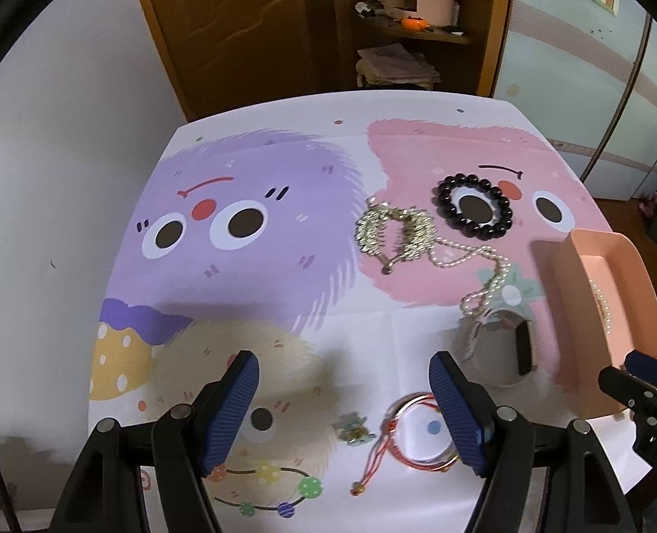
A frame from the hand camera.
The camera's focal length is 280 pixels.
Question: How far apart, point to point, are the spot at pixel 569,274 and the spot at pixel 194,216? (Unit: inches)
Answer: 15.7

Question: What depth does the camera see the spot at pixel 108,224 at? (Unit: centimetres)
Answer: 74.2

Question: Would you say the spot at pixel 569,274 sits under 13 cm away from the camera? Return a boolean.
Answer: False

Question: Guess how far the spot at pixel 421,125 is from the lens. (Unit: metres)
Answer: 0.359

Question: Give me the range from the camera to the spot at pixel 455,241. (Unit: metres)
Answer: 0.249

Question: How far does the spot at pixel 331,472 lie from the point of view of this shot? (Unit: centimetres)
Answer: 15.9

